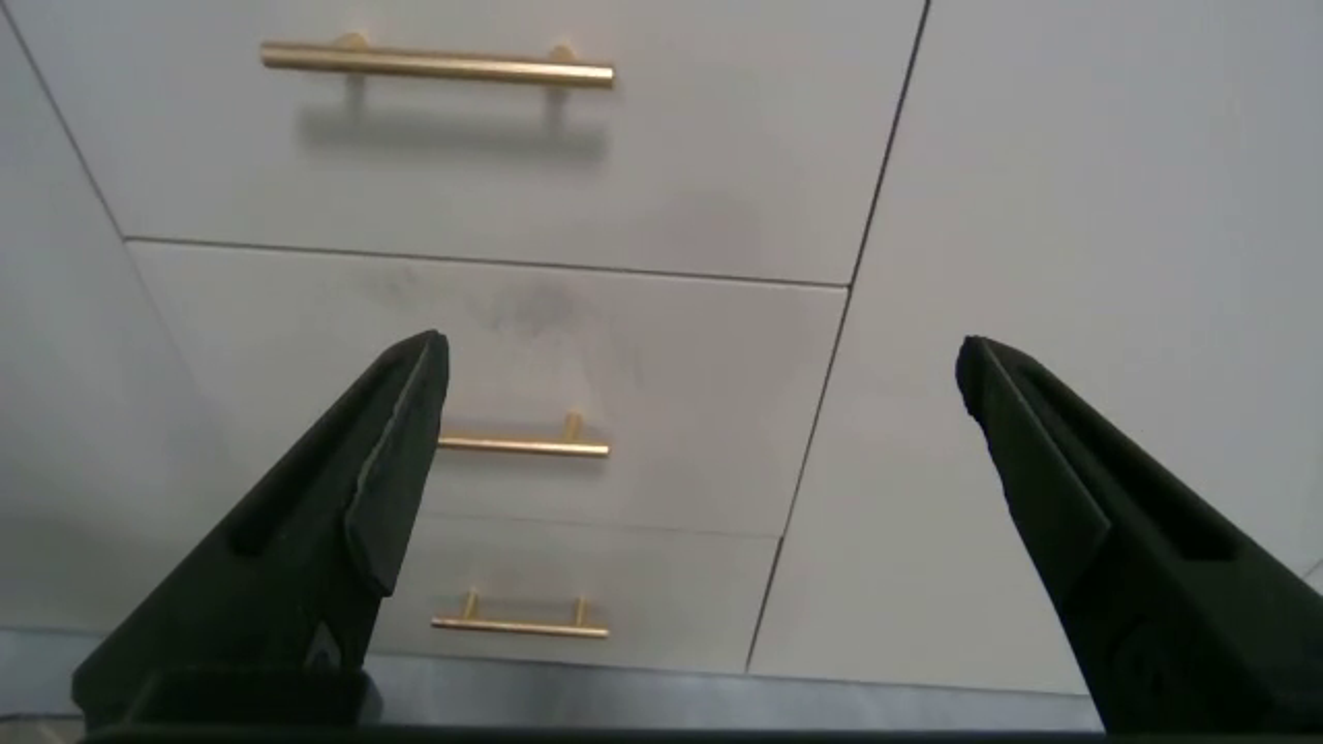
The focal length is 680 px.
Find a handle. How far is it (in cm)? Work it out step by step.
Position in the image: (346, 54)
Opposite edges: (261, 47), (611, 70)
Apparent size = sqrt((611 - 261)^2 + (70 - 47)^2) = 351 px
True size ≈ 13.9 cm
Distance = focal length * true size / apparent size = 680 * 13.9 / 351 = 26.9 cm
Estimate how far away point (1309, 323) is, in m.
0.37
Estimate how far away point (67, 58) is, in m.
0.28
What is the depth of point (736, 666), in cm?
69.8
